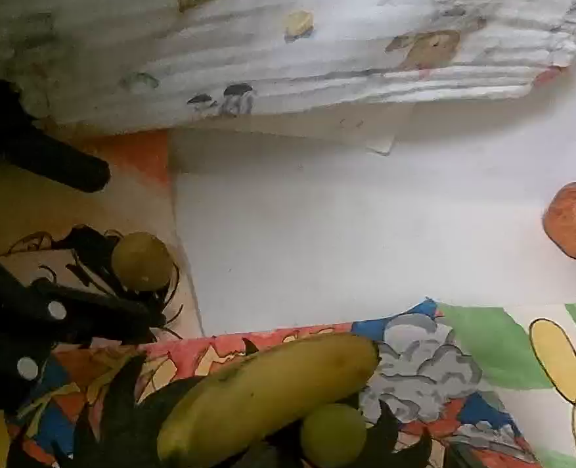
### How far does the point at (502, 17) lie from the point of view of this shot in inches? Leave out the unit.
9.5

### Which is farther from the spot the photo was taken from, the point at (529, 215) or the point at (517, 451)?
point at (529, 215)

### Depth estimate for the point at (194, 224), please. I need it in inches. Leave out the unit.
10.7

### Not the pixel distance, the real one: how far is the point at (161, 392) from the point at (194, 224) in inches? Leave out the unit.
4.2

### What's the as-the-crow-flies distance from the point at (517, 451) to the point at (337, 127) in inches? Leave out the unit.
8.8

### For the log: distance between the point at (529, 215) and the point at (502, 17) in inches? Leave out the unit.
7.8

